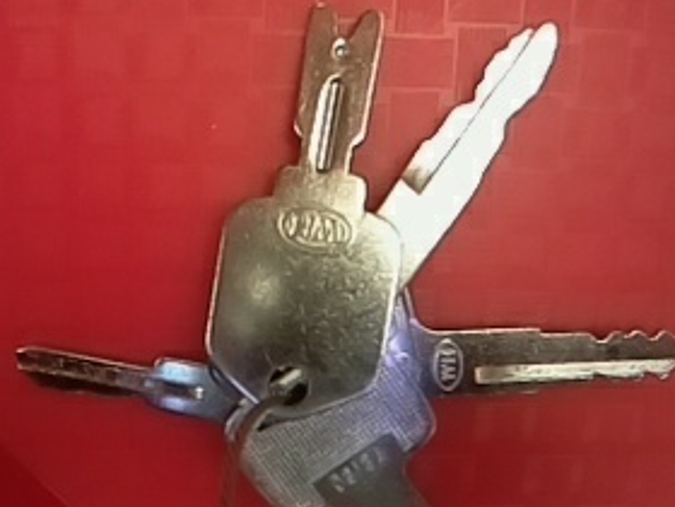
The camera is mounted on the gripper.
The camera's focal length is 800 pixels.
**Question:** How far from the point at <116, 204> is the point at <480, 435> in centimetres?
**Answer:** around 6.5 centimeters

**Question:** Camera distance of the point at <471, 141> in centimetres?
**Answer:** around 11.5 centimeters

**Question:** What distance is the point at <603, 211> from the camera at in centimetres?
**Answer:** around 12.0 centimeters

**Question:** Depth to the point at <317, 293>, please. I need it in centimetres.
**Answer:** around 11.0 centimeters

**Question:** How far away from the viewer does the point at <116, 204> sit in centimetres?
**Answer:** around 11.1 centimeters

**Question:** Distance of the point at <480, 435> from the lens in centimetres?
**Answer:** around 12.3 centimeters

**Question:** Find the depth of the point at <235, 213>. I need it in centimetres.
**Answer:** around 10.9 centimeters

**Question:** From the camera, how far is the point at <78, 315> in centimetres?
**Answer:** around 11.3 centimeters

